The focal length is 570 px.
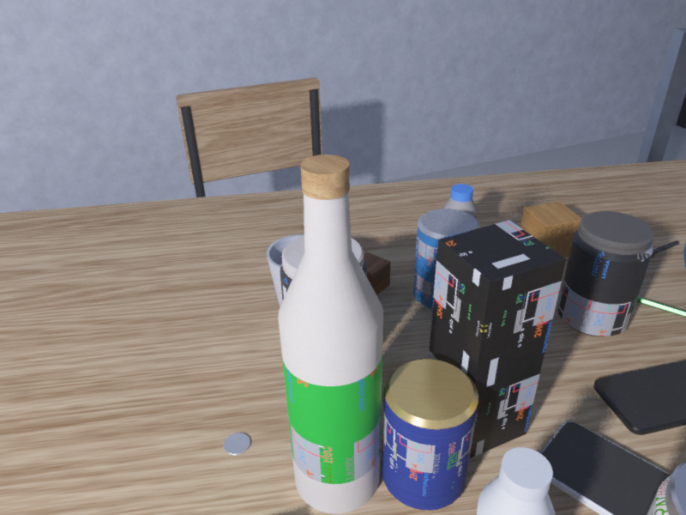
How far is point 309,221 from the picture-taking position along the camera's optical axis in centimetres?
35.8

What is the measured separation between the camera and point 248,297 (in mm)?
738

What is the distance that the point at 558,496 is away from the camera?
0.488 metres

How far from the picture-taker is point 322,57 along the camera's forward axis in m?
2.592

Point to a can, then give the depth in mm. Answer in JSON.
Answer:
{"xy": [427, 433], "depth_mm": 423}

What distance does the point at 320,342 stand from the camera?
37.8 centimetres

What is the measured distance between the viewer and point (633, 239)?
0.596m

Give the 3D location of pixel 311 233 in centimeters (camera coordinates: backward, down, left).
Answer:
(-36.1, -1.5, 2.0)

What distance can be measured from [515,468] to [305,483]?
0.195 meters

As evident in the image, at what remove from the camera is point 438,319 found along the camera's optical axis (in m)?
0.497

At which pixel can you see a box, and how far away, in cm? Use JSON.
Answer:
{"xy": [496, 321], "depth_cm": 43.7}

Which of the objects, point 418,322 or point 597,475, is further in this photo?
point 418,322

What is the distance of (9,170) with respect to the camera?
7.664 ft

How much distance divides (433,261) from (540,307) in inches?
8.80

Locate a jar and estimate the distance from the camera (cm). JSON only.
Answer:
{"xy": [604, 273], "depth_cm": 61.0}

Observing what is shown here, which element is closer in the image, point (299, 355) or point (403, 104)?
point (299, 355)

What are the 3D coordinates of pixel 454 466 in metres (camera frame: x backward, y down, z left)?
(-0.450, 0.166, -0.088)

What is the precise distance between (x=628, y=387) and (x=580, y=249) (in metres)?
0.152

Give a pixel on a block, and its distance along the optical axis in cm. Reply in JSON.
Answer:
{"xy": [551, 225], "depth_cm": 76.5}

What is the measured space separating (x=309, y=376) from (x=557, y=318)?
1.345 feet
